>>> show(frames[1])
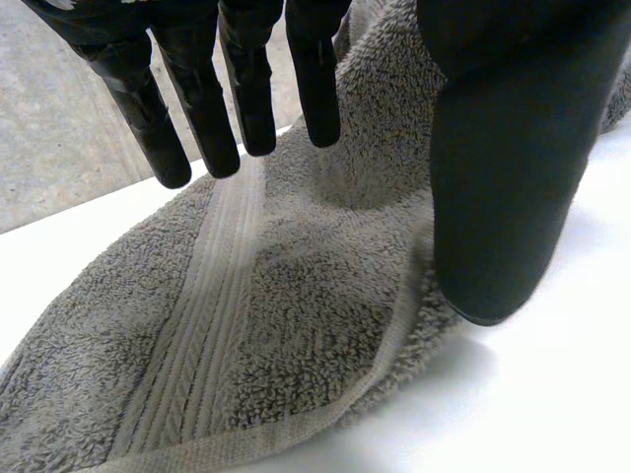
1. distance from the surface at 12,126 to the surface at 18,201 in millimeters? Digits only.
101
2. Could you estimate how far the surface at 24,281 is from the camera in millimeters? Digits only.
384
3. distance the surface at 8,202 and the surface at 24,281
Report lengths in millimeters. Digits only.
216
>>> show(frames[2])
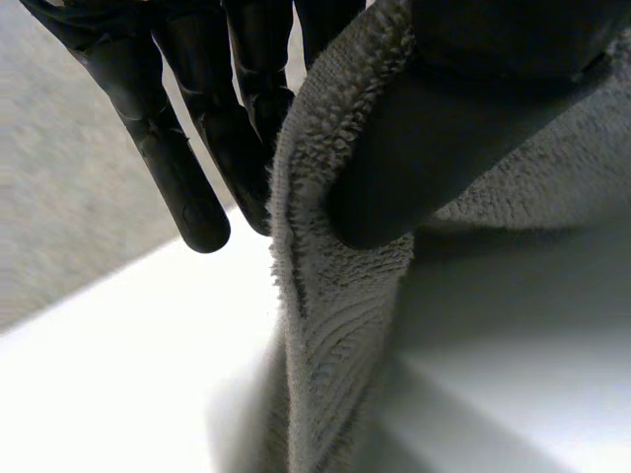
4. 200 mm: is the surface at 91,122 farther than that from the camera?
yes
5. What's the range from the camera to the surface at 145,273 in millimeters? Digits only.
532
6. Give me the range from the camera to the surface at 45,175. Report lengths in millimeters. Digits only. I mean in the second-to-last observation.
549
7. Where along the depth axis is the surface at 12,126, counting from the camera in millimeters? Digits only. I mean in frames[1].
517
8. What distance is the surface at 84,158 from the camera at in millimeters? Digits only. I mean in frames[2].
554
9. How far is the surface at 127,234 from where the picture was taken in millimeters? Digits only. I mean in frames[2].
594
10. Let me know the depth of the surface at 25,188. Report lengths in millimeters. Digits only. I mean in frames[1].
536
